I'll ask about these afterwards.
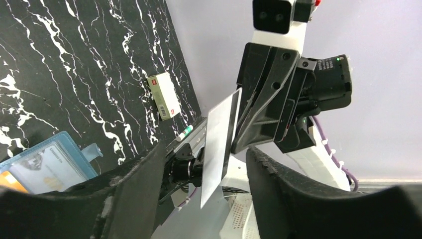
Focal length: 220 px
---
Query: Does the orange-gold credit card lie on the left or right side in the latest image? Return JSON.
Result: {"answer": "left"}
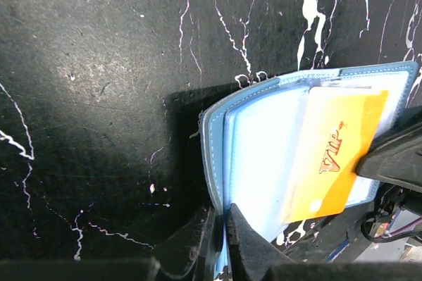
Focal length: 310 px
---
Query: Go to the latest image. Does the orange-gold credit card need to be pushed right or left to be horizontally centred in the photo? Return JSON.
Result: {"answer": "left"}
